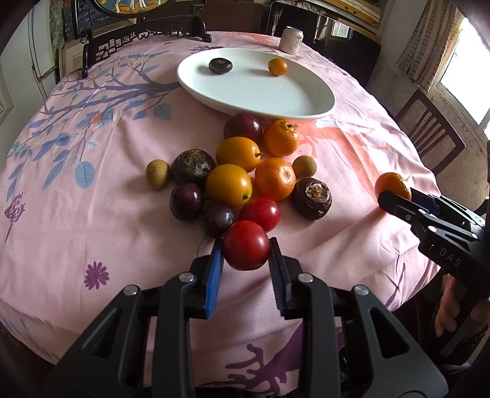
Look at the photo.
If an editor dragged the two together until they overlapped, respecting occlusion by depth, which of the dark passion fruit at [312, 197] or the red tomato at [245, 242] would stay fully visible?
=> the red tomato
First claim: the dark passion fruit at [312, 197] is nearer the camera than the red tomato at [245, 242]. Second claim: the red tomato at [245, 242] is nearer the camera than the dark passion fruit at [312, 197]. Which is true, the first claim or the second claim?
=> the second claim
